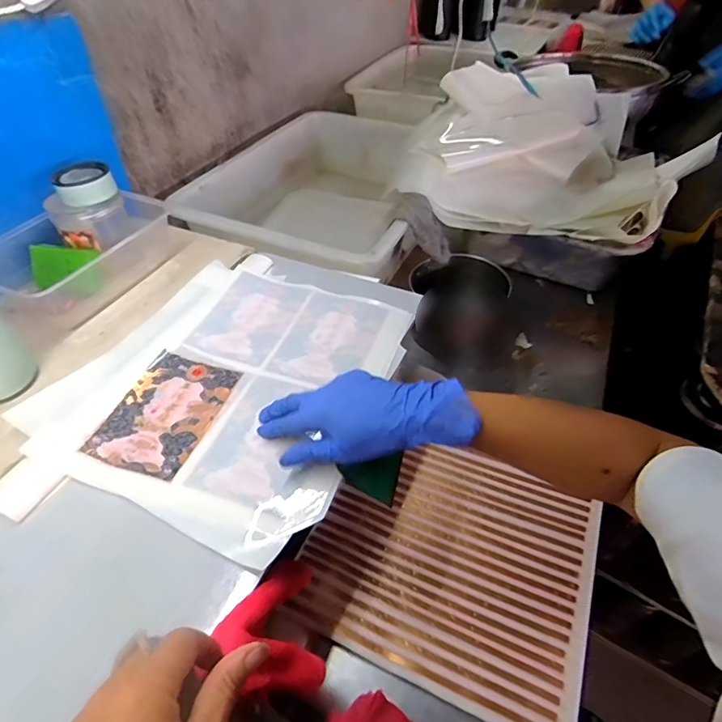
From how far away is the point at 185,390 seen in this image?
1.530 ft

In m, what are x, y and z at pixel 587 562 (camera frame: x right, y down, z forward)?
(0.226, 0.201, 0.460)

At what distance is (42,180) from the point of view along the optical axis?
1.818ft

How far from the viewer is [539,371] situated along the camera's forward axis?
0.647 m

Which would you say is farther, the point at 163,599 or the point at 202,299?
the point at 202,299

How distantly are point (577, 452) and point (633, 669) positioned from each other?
78.7 centimetres

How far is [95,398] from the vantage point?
0.444 metres

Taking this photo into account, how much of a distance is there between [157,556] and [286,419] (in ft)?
0.470

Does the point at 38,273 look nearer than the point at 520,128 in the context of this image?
Yes

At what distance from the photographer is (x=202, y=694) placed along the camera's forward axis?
9.13 inches

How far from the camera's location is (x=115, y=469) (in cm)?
40.0

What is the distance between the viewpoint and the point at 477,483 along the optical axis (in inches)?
20.50

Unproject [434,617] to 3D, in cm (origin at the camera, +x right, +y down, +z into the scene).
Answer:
(6.8, 23.9, 42.8)

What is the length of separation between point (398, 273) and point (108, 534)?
23.83 inches

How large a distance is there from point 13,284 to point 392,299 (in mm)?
449

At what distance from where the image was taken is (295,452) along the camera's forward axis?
0.387 metres

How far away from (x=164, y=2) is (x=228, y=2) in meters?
0.157

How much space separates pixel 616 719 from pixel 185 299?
3.502 ft

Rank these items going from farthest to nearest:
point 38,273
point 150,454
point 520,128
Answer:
1. point 520,128
2. point 38,273
3. point 150,454

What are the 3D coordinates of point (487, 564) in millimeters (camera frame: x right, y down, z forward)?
(127, 204, 461)

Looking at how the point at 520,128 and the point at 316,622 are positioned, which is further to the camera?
the point at 520,128

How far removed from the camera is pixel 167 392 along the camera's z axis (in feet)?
1.522

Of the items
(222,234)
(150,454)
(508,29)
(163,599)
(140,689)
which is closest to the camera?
(140,689)
